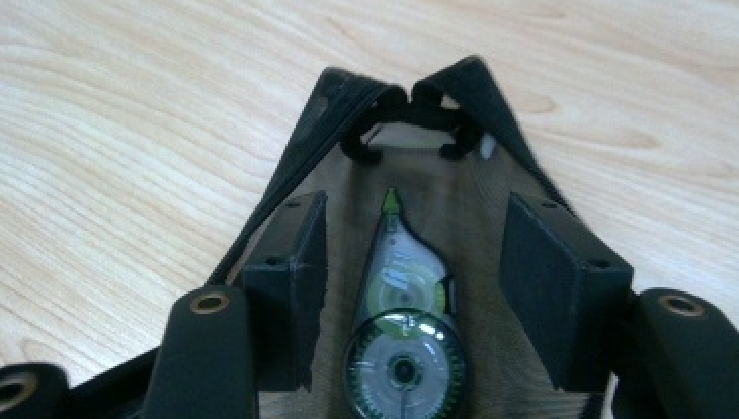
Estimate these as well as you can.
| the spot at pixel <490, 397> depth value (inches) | 6.7 |
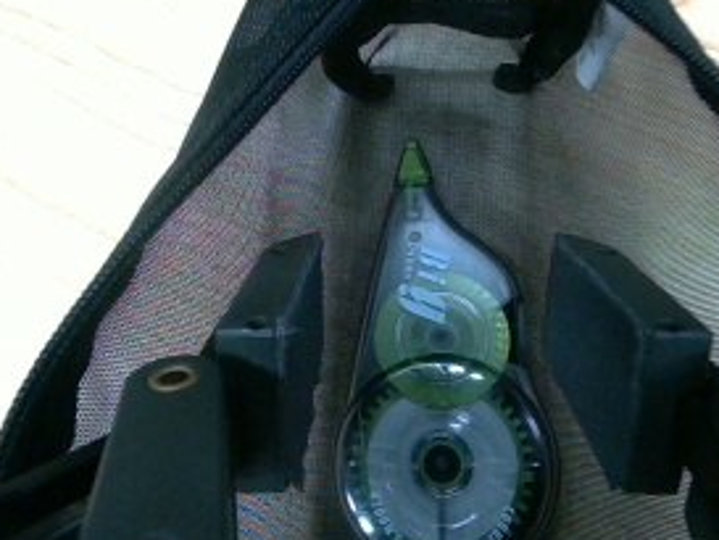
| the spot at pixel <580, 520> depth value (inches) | 5.2 |
